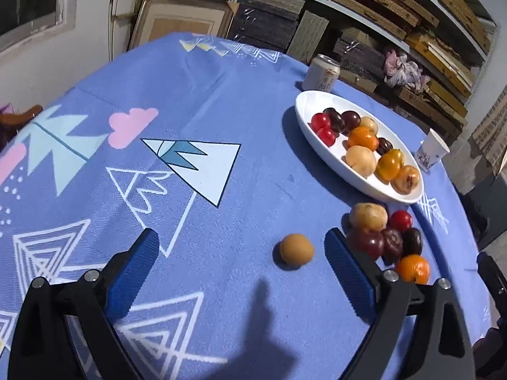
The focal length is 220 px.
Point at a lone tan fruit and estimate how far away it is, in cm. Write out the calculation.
Location: (296, 250)
Opposite edges: (282, 260), (309, 239)
Apparent size = sqrt((309 - 282)**2 + (260 - 239)**2) = 34 px
Actual size ~ 2.6 cm
Depth = focal length * actual size / apparent size = 220 * 2.6 / 34 = 16.8 cm
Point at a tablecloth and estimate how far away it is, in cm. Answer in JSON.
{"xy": [181, 99], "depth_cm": 28.8}
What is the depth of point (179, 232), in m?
0.16
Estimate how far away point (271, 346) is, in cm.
11.6
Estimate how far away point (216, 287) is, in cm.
13.9
